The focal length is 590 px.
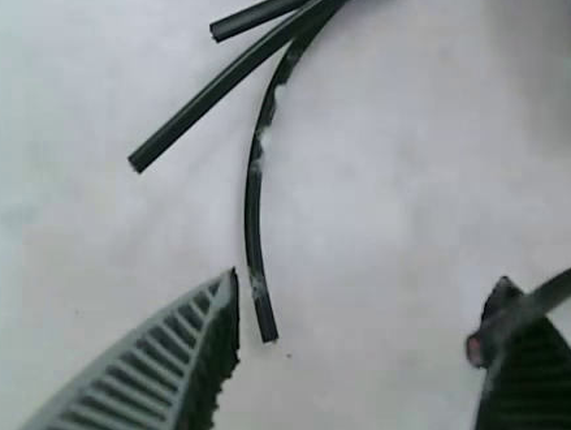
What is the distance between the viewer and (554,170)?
0.433ft

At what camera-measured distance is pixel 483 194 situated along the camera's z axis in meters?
0.135

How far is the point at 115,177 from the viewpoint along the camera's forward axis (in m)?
0.162

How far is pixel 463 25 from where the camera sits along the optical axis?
14.0 cm

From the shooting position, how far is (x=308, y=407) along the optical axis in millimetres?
141

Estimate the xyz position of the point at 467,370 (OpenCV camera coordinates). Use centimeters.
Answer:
(4.0, 3.4, 13.2)

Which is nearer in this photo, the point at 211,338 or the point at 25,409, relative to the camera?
the point at 211,338

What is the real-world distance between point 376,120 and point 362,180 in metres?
0.015

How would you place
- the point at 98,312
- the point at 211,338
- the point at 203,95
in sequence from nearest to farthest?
the point at 211,338 < the point at 203,95 < the point at 98,312

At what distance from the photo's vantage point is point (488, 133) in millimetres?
136

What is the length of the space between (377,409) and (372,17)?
94 millimetres

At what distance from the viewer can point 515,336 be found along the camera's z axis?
0.350 ft

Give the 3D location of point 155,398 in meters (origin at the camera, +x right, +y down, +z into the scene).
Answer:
(-0.020, 0.029, 0.094)

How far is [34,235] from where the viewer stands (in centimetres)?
16.7

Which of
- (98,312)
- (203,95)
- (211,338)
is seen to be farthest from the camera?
(98,312)

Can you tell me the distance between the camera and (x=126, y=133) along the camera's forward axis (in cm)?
16.2

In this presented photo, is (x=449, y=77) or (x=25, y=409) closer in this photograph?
(x=449, y=77)

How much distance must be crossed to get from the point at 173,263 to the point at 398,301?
58 mm

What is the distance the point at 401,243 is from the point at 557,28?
6.1 centimetres

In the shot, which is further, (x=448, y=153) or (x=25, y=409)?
(x=25, y=409)

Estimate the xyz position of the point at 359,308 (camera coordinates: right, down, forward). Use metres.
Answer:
(0.017, 0.022, 0.140)

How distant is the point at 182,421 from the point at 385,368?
0.198 feet
